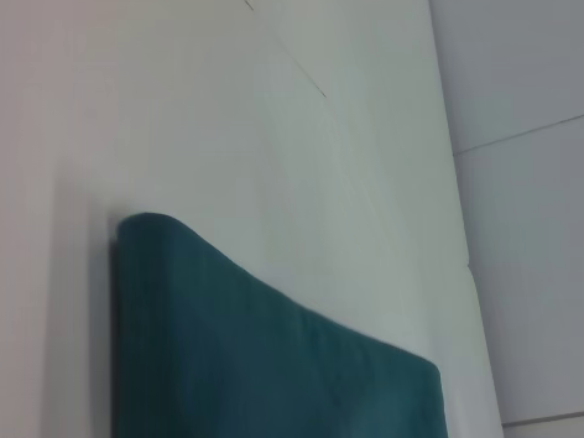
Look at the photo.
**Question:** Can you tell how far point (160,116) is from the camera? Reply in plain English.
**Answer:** Close to 36.3 cm.

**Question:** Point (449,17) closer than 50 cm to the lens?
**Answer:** No

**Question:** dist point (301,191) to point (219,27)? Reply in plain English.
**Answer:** About 11.7 cm apart.

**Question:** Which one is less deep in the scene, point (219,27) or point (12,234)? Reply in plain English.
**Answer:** Closer: point (12,234)

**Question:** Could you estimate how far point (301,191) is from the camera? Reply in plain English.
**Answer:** Estimated at 50.2 cm.

